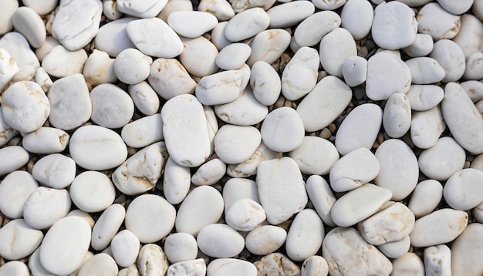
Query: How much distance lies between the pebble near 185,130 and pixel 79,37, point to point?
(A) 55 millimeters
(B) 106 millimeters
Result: B
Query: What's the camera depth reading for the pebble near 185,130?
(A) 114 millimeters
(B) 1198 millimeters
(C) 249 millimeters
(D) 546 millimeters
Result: D
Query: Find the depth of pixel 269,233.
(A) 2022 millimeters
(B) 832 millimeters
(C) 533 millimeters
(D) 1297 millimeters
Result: C
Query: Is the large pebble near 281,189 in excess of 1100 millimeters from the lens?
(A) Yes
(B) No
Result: B
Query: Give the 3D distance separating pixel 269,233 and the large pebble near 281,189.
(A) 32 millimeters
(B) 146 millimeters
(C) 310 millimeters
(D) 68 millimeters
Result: A
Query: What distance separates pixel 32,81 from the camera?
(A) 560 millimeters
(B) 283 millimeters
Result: A
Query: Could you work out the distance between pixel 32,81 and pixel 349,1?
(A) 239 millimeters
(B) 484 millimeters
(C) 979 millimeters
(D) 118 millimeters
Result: A
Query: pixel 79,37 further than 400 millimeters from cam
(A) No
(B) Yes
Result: B
